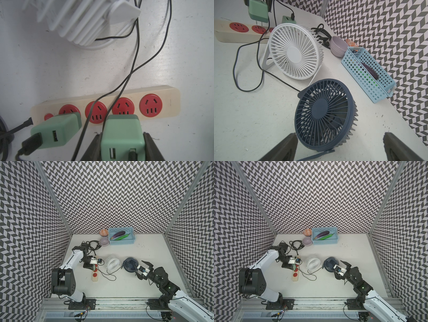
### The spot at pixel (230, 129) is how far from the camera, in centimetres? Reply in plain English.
The camera is 19 centimetres from the spot at pixel (230, 129).

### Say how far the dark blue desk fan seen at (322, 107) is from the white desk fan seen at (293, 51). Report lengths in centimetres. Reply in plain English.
Around 15 centimetres.

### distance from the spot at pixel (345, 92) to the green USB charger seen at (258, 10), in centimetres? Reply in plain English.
My estimate is 32 centimetres.

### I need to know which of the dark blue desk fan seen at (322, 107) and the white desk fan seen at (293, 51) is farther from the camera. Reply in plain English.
The white desk fan is further.

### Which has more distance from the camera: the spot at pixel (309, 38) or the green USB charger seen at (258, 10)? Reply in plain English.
The green USB charger seen at (258, 10), I'd say.

